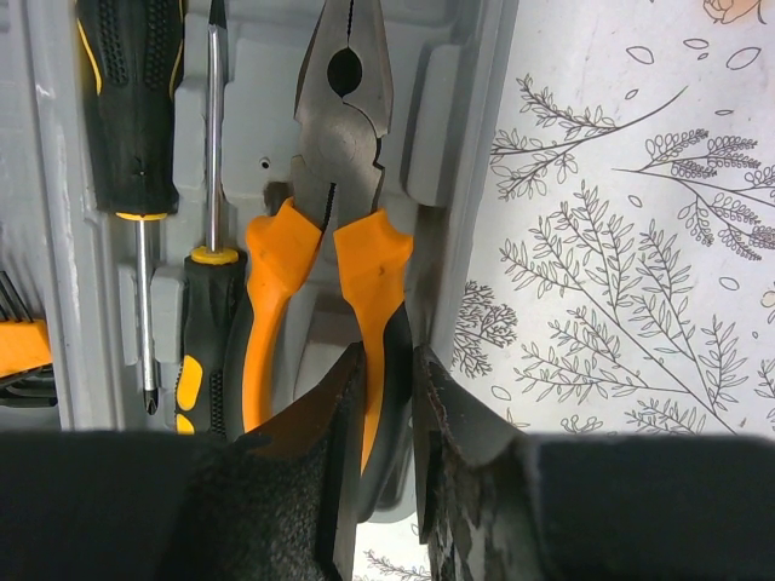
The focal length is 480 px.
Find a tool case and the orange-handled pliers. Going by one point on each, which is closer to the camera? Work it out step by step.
Tool case: pixel (65, 253), depth: about 14.6 cm
Orange-handled pliers: pixel (345, 81), depth: about 11.2 cm
Compare the depths: 11.2 < 14.6
Answer: orange-handled pliers
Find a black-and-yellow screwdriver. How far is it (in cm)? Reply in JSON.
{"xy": [130, 36], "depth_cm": 12.1}
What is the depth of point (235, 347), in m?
0.142
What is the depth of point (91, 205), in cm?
14.1
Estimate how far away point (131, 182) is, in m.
0.138
